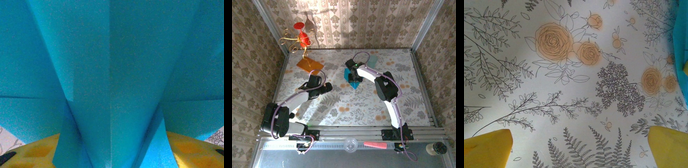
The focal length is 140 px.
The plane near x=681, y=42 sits 20.5 cm from the camera.
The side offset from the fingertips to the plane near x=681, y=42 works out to 15.6 cm right.
